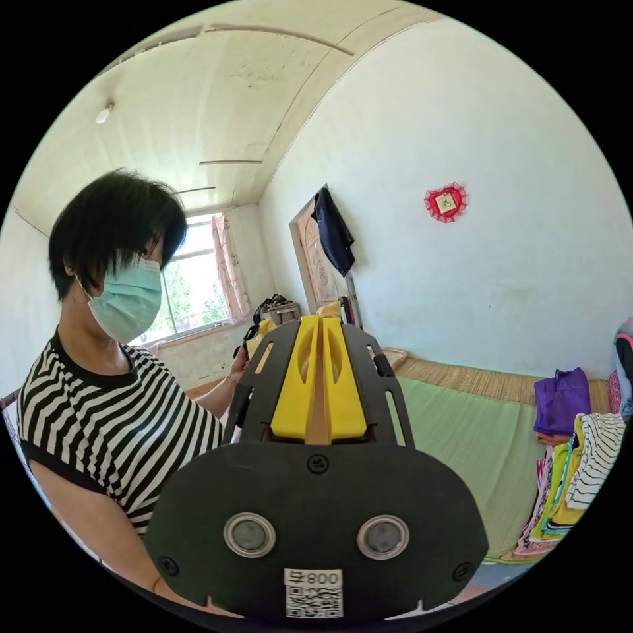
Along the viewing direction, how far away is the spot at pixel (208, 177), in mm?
Roughly 2094 mm

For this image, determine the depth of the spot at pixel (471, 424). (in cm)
Roughly 63.5 cm

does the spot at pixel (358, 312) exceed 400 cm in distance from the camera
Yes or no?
No

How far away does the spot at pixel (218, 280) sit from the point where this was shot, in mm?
Roughly 3410 mm

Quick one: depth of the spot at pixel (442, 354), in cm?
Roughly 124.3 cm

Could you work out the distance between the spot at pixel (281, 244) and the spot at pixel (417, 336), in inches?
Roughly 106.1 in

